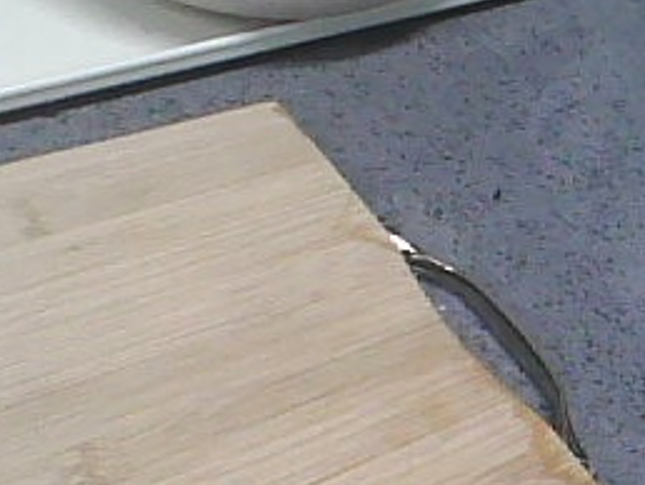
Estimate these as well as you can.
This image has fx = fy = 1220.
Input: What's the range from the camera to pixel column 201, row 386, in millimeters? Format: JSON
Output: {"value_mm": 338}
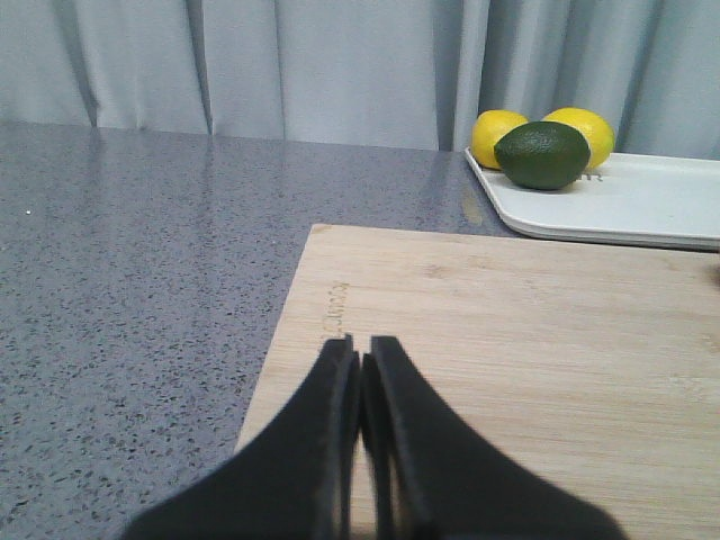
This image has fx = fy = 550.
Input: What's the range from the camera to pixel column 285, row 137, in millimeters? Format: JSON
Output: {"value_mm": 686}
